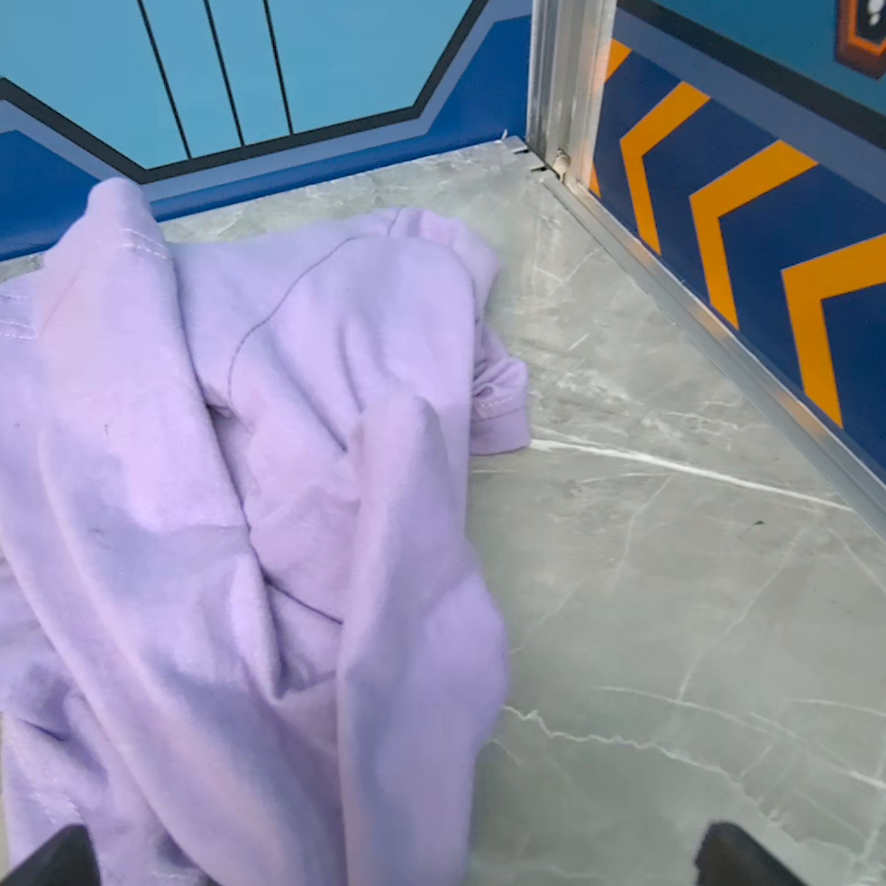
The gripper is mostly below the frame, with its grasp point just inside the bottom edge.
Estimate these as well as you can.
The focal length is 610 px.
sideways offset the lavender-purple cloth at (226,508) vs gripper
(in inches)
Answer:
My estimate is 2.1 inches to the left.
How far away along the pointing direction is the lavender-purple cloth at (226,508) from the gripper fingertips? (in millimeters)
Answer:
116 millimeters ahead.
